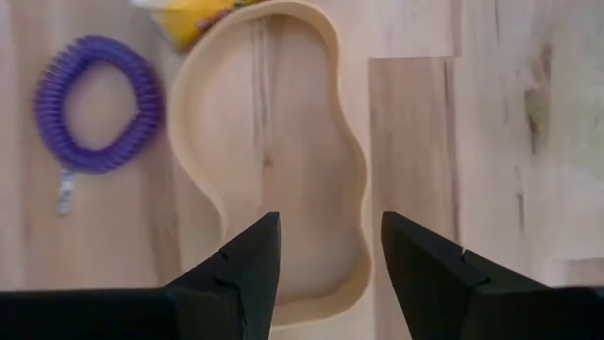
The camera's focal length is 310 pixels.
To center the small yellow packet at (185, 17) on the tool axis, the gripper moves 5 cm left and 7 cm up.
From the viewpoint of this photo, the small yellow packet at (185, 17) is 11 cm away.
